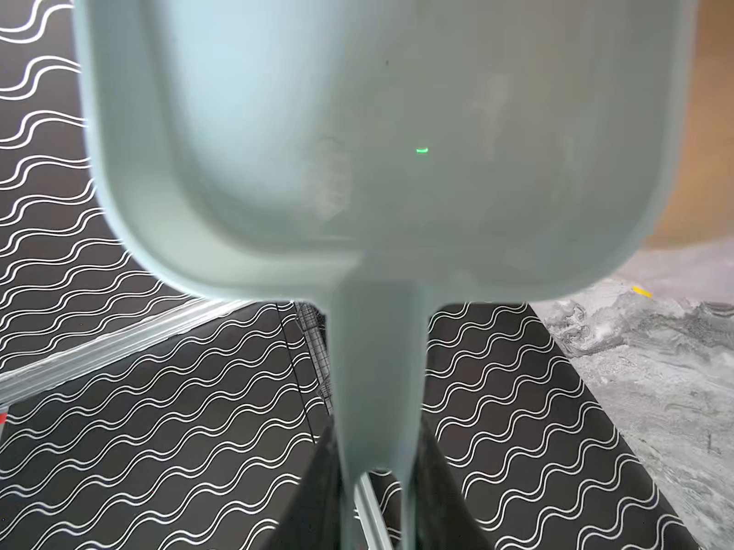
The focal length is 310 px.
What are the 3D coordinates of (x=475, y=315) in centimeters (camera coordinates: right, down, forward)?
(22.2, 7.6, 62.4)

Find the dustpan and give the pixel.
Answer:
(378,142)

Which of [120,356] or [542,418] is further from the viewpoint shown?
[120,356]

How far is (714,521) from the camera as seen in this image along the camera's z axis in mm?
365

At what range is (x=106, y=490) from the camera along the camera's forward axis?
51.8 cm

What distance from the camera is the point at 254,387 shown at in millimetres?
581

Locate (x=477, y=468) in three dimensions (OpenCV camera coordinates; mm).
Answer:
(182, 292, 507)

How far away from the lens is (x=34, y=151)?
35.2 centimetres

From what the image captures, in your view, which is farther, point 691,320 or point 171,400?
point 171,400

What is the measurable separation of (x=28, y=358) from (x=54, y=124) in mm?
460

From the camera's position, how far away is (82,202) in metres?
0.413

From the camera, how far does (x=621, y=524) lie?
46.4cm

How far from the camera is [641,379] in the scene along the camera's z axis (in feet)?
1.265

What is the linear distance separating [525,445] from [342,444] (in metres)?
0.566

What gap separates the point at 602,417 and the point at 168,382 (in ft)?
2.555

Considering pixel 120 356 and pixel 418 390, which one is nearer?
pixel 418 390

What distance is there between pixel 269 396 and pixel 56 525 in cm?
32.8

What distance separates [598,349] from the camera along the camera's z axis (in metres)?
0.436
